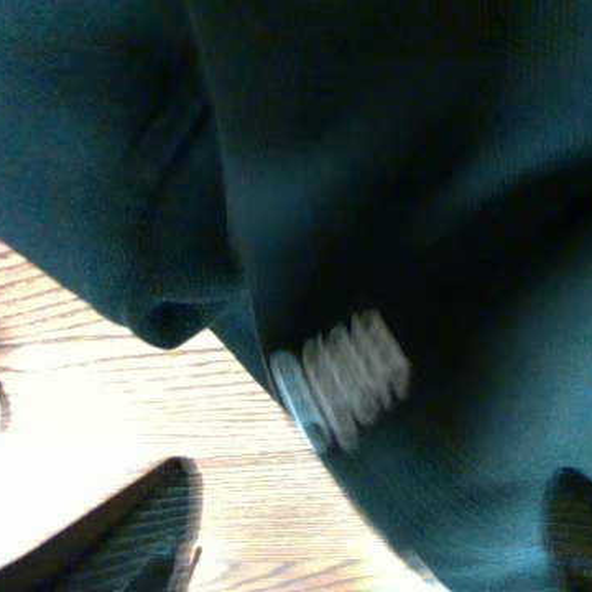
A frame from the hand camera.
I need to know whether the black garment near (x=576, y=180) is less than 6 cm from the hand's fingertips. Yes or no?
No.
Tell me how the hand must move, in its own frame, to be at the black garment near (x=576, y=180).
Right: 4.6 cm / up: 4.3 cm / forward: 4.9 cm.
